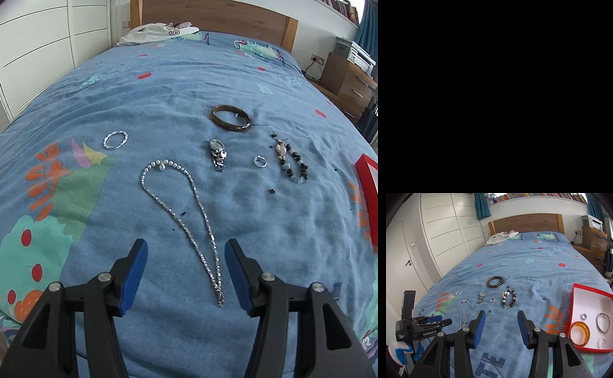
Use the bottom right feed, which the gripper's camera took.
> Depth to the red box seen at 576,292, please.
Roughly 22.3 cm
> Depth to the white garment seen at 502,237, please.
Roughly 129.1 cm
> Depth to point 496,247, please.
Roughly 105.1 cm
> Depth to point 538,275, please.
Roughly 36.3 cm
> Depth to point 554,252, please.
Roughly 58.0 cm
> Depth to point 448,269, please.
Roughly 119.0 cm
